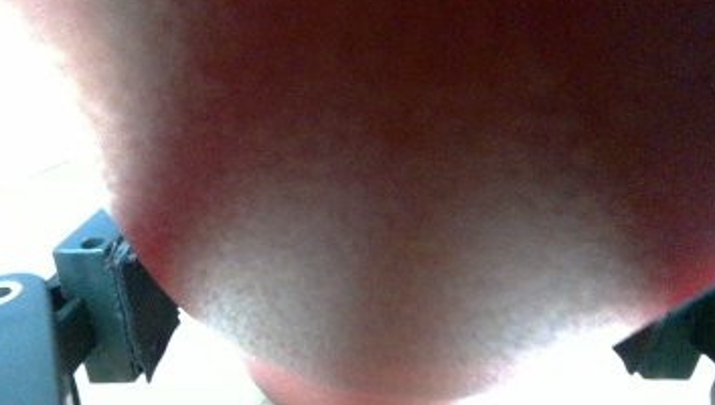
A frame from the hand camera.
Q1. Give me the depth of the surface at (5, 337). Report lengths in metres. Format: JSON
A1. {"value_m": 0.056}

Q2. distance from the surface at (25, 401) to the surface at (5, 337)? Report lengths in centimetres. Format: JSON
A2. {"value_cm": 1.3}

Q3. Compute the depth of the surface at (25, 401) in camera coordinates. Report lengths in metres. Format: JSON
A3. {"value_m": 0.048}

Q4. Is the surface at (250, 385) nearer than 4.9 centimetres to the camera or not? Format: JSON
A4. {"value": false}

